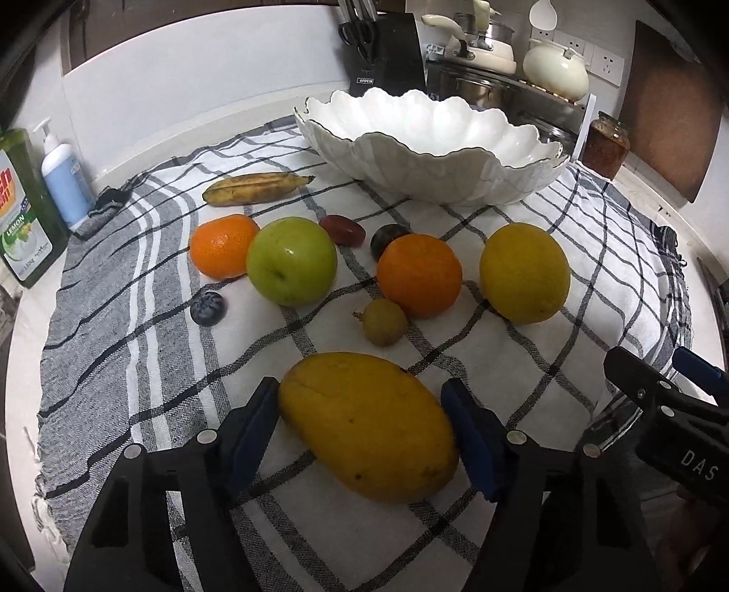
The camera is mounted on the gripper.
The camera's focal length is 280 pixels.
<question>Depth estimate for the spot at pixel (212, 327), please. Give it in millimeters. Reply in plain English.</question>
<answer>The spot at pixel (212, 327) lies at roughly 146 mm from the camera.</answer>
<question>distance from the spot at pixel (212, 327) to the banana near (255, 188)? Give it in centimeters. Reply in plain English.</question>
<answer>The straight-line distance between the spot at pixel (212, 327) and the banana near (255, 188) is 13 cm.</answer>
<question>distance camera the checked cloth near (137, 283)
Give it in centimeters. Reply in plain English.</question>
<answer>The camera is separated from the checked cloth near (137, 283) by 17 cm.</answer>
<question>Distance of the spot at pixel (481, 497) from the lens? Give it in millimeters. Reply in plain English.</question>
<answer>Measured from the camera, the spot at pixel (481, 497) is 94 mm away.</answer>
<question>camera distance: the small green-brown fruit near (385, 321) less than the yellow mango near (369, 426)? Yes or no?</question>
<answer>No.</answer>
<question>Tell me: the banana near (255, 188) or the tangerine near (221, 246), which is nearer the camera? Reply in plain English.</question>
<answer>Looking at the banana near (255, 188) and the tangerine near (221, 246), what sits nearer the lens is the tangerine.</answer>
